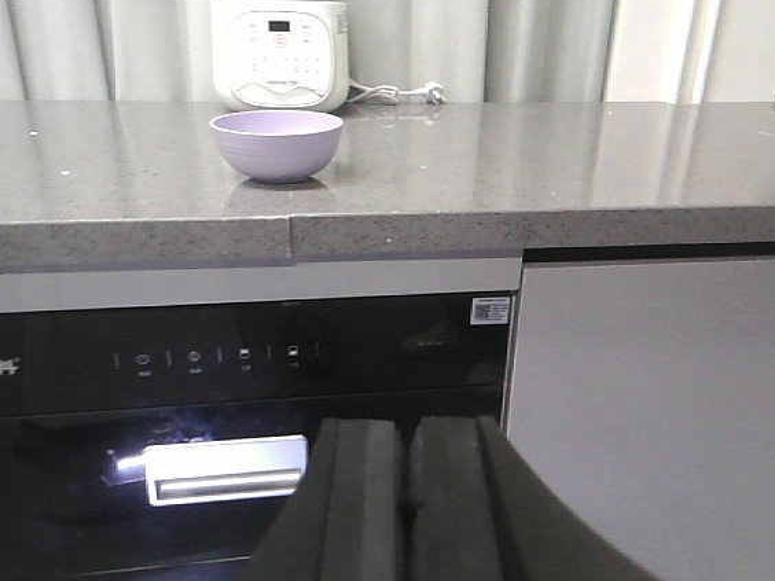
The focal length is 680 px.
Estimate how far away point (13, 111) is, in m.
1.035
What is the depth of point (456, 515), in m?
0.088
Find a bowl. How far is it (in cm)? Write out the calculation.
Position in the image: (274, 144)
Opposite edges: (219, 146), (337, 146)
Span in pixels = 337 - 219 = 118 px
Real span ≈ 11.6 cm
Distance from the camera = focal length · real span / span in pixels = 680 · 11.6 / 118 = 66.8 cm
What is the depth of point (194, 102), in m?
1.152
